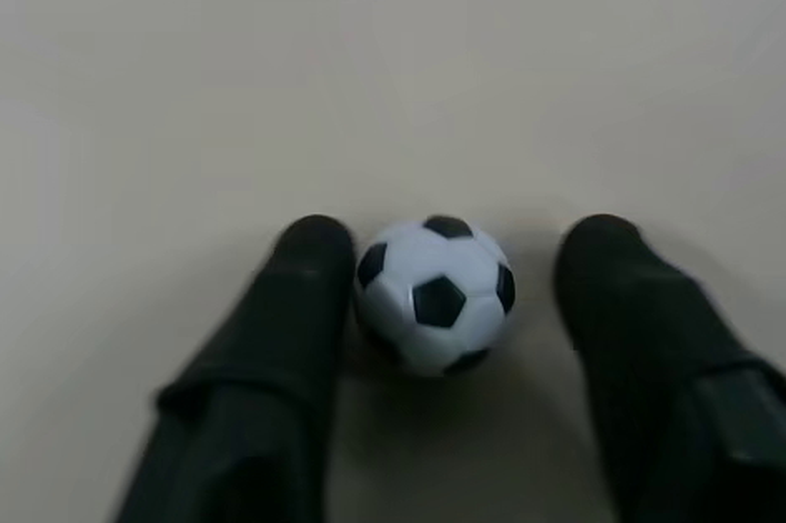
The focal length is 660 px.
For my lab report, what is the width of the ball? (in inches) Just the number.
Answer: 0.8
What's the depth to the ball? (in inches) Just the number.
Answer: 3.4
